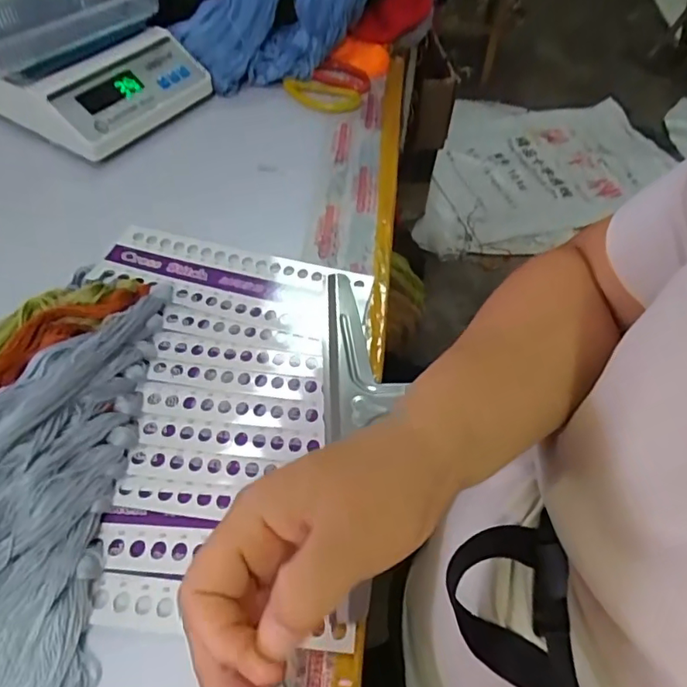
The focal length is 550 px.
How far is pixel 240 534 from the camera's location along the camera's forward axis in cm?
21.1

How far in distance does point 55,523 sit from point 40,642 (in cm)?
6.5

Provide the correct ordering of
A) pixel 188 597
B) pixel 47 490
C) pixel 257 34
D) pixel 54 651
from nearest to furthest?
pixel 188 597
pixel 54 651
pixel 47 490
pixel 257 34

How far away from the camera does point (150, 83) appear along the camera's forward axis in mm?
643

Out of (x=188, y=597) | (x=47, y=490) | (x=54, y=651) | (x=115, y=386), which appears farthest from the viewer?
(x=115, y=386)

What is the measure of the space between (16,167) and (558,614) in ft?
2.057

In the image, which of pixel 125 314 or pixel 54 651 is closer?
pixel 54 651

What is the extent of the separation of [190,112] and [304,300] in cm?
30.9

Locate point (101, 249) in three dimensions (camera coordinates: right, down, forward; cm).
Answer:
(-28.0, -10.9, 64.9)

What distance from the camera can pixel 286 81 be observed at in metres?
0.723

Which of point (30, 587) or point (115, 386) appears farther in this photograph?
point (115, 386)

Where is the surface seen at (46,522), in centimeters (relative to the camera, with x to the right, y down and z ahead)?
(-18.2, 11.0, 33.8)

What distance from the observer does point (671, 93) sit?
1.912m

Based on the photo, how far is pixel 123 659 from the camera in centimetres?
31.8

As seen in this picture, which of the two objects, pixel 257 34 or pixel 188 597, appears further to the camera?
pixel 257 34

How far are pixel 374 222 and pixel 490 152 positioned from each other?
1.228 m

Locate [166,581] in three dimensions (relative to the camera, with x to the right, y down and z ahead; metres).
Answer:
(-0.112, 0.151, 0.347)

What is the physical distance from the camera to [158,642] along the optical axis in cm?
32.3

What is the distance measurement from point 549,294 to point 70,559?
0.335 m

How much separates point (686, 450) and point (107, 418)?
0.349m

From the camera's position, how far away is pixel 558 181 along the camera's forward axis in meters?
1.609

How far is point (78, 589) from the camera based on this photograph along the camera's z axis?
12.91 inches

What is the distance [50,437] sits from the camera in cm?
36.6
